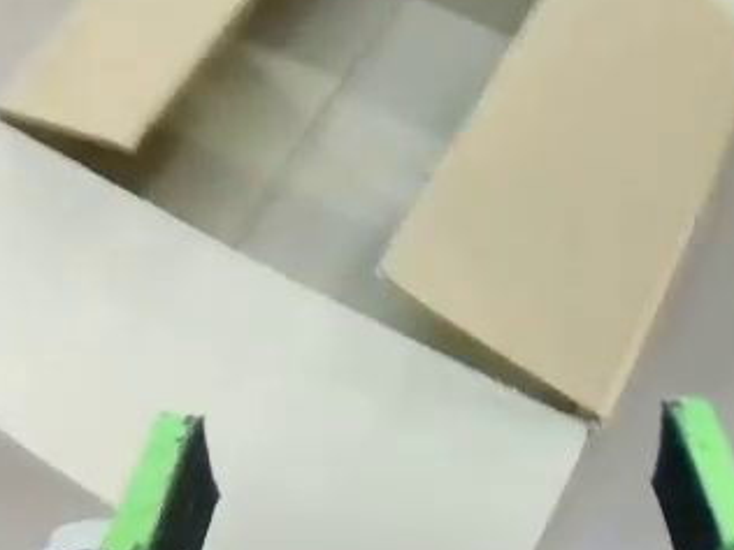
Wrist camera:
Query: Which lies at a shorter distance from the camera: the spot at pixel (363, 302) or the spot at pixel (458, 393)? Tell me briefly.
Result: The closer one is the spot at pixel (458, 393).
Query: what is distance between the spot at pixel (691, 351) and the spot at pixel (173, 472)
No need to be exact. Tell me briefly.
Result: Close to 41 centimetres.
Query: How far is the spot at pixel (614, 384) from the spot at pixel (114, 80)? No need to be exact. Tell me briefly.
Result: About 27 centimetres, straight-line.
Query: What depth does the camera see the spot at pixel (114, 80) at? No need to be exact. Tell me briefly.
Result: Depth: 38 centimetres.
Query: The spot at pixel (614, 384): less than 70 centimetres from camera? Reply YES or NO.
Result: YES
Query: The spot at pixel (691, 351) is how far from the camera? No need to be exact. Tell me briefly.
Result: It's 47 centimetres away.
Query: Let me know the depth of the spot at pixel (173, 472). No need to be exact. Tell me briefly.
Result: Somewhere near 12 centimetres.
